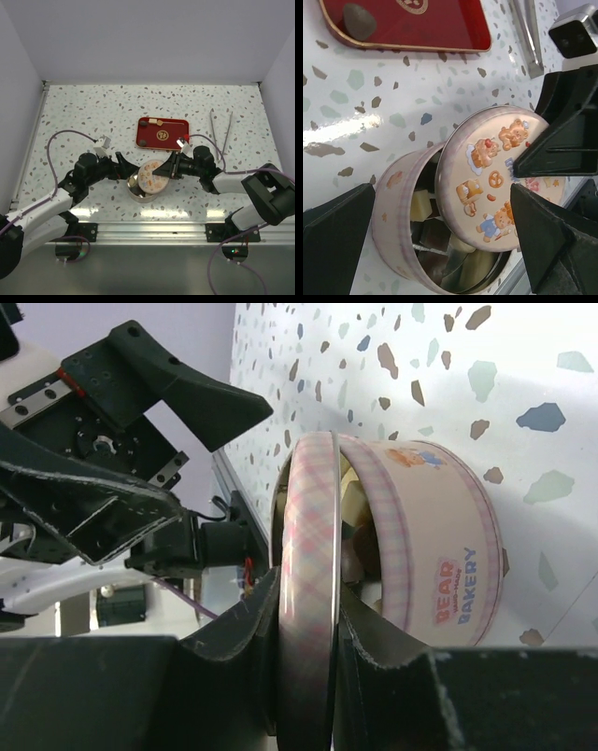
what depth is the tin seen at (439, 545) at
Reply in plain English.
About 152 mm.
what depth is the lid seen at (309, 537) at
Reply in plain English.
About 96 mm.
what depth is point (301, 684) at
Reply in plain English.
About 90 mm.
what depth is point (483, 558) at
Reply in plain English.
About 161 mm.
what depth is point (170, 468) at
Reply in plain English.
About 269 mm.
what depth is point (120, 351) at
Reply in plain English.
About 243 mm.
